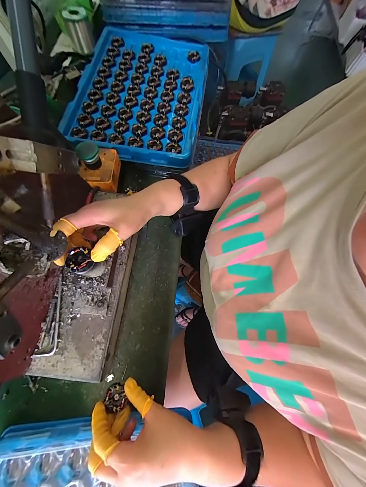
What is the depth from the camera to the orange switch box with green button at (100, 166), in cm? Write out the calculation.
Edge pixels: (92, 141), (92, 187)
True size across the view ≈ 8.4 cm
Apparent size = 187 − 141 = 46 px
Focal length ≈ 190 px
Distance = focal length × true size ÷ apparent size = 190 × 8.4 ÷ 46 = 34.7 cm
